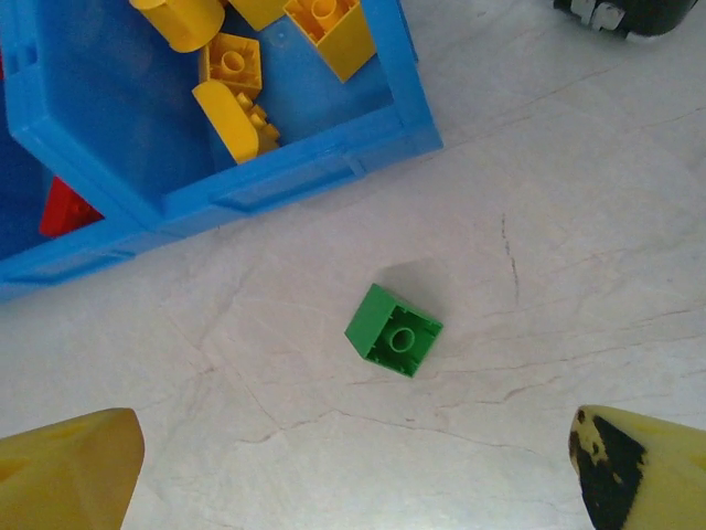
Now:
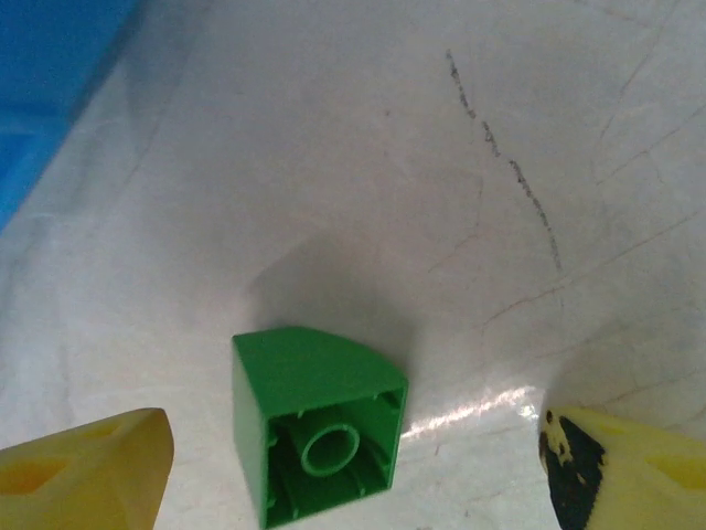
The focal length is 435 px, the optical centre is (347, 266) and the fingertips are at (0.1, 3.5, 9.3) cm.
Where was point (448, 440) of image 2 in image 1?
[443, 370]
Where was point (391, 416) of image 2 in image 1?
[429, 339]
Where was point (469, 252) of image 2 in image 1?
[485, 285]
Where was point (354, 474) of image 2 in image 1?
[402, 361]
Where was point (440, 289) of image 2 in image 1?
[467, 298]
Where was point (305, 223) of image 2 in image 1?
[423, 251]
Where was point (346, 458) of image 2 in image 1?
[405, 348]
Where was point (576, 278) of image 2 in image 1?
[521, 309]
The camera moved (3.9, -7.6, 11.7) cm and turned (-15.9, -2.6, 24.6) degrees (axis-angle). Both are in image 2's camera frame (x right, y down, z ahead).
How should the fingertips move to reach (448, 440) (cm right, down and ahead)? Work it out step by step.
Same point in image 1: (443, 370)
Lens distortion: small
With the camera's turn undone = (443, 370) rotated by (15.9, 2.6, -24.6) degrees = (471, 198)
Disparity in y = 198 - 440 = -242 px
Pixels from centre = 198 - 266 = -68 px
Depth = (focal length · move down - pixels from centre · move ahead) / disparity = (435 · (-7.6) - (-68) · 11.7) / (-242) = (-3306 - (-795.6)) / (-242) = -2510.4 / (-242) = 10.4 cm
Right of the camera = (x - centre x) · depth / focal length = (448 - 347) · 10.4 / 435 = 2.4 cm
Down from the camera = (y - centre y) · depth / focal length = (440 - 266) · 10.4 / 435 = 4.2 cm
From the fingertips = (right, down, depth) - fingertips = (2.4, 4.2, 10.4) - (0.1, 3.5, 9.3) = (2.3, 0.7, 1.1) cm
Between the fingers? maybe
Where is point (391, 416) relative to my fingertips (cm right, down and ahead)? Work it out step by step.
Same point in image 1: (429, 339)
Lens distortion: small
With the camera's turn undone = (429, 339) rotated by (15.9, 2.6, -24.6) degrees = (447, 176)
Disparity in y = 176 - 416 = -240 px
Pixels from centre = 176 - 266 = -90 px
Depth = (focal length · move down - pixels from centre · move ahead) / disparity = (435 · (-7.6) - (-90) · 11.7) / (-240) = (-3306 - (-1053)) / (-240) = -2253 / (-240) = 9.4 cm
Right of the camera = (x - centre x) · depth / focal length = (391 - 347) · 9.4 / 435 = 1.0 cm
Down from the camera = (y - centre y) · depth / focal length = (416 - 266) · 9.4 / 435 = 3.2 cm
From the fingertips = (right, down, depth) - fingertips = (1.0, 3.2, 9.4) - (0.1, 3.5, 9.3) = (0.9, -0.3, 0.1) cm
Between the fingers? yes
